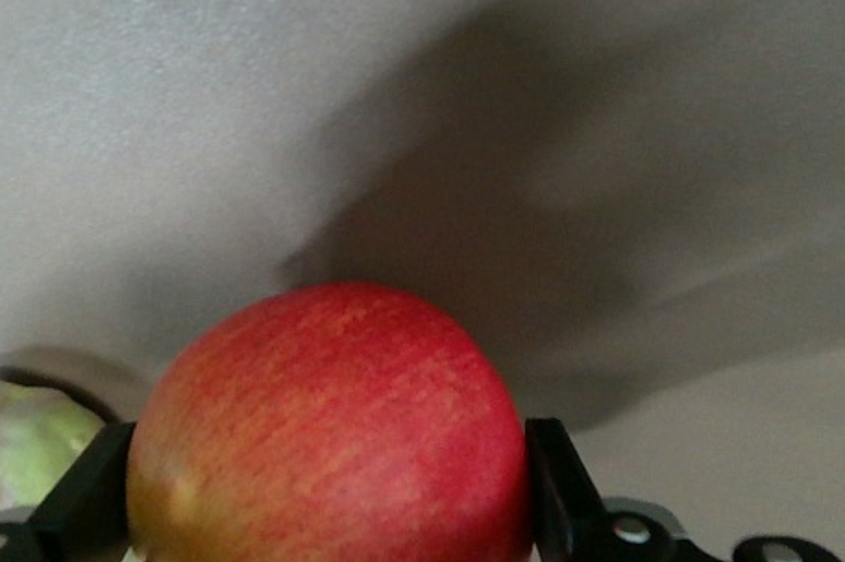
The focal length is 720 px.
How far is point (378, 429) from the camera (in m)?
0.115
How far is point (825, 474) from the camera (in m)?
0.156
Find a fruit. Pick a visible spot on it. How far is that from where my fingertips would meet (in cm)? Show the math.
Where the fingertips would meet: at (334, 439), depth ≈ 16.4 cm
Fruit: at (326, 470), depth ≈ 11.0 cm
Ahead = object depth − fingertip depth = 11.0 − 16.4 = -5.4 cm
Right of the fingertips ≈ 0.2 cm
Down from the fingertips ≈ -1.5 cm
Distance = √(ahead² + right² + down²) = √((-5.4)² + 0.2² + (-1.5)²) = 5.6 cm
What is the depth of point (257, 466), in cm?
11.1
